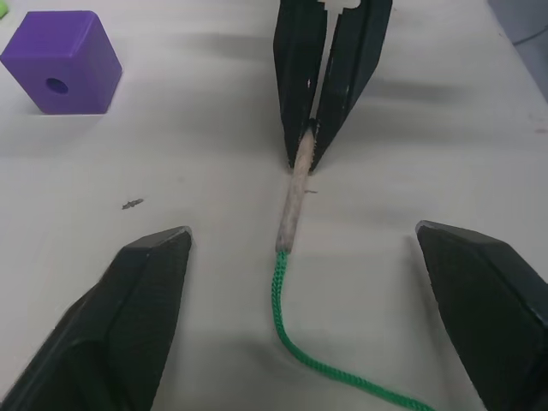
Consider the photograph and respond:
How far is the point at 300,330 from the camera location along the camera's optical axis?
0.094 meters

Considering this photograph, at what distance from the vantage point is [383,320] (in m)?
0.095

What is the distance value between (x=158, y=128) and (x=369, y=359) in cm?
11.3

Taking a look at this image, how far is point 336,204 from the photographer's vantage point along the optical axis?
0.379 feet

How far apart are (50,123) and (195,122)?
0.204ft

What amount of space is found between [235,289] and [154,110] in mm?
89

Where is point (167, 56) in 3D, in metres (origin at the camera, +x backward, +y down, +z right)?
(-0.164, -0.073, -0.052)

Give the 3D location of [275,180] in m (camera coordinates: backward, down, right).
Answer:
(-0.121, -0.009, 0.000)

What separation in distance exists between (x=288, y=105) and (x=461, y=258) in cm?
6.7

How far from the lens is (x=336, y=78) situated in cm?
10.8

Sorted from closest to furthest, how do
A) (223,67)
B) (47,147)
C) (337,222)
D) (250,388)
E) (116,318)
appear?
(116,318) < (250,388) < (337,222) < (47,147) < (223,67)

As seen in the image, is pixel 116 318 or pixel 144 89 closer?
pixel 116 318

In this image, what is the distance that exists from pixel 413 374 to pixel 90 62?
152mm

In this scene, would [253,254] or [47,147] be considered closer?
[253,254]

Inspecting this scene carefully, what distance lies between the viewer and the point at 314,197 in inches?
4.61

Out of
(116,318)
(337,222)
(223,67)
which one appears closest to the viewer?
(116,318)

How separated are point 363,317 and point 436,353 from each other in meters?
0.021

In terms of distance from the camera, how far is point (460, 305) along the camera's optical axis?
0.077 m

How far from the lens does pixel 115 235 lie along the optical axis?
0.367 ft

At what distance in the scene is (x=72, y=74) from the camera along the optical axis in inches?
4.96

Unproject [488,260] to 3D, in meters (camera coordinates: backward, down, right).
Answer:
(-0.068, 0.011, 0.044)

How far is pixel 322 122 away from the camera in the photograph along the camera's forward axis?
111 mm

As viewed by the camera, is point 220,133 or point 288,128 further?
point 220,133
